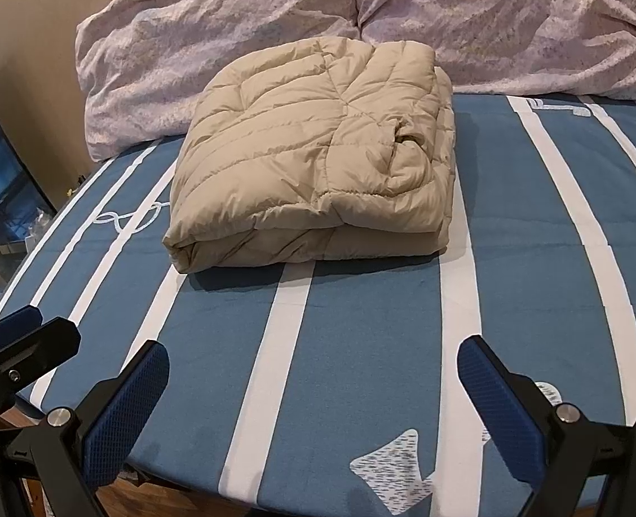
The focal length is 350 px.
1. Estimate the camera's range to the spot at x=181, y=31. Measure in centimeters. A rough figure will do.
Somewhere near 49 centimeters.
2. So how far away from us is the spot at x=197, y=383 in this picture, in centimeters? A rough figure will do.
Close to 25 centimeters.
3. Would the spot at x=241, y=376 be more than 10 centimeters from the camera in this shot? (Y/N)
Y.
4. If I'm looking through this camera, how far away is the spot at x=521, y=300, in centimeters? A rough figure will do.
It's roughly 22 centimeters from the lens.
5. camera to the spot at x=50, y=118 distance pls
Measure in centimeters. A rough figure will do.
The camera is 80 centimeters from the spot at x=50, y=118.
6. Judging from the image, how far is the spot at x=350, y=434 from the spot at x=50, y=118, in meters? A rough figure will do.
That's roughly 1.19 meters.
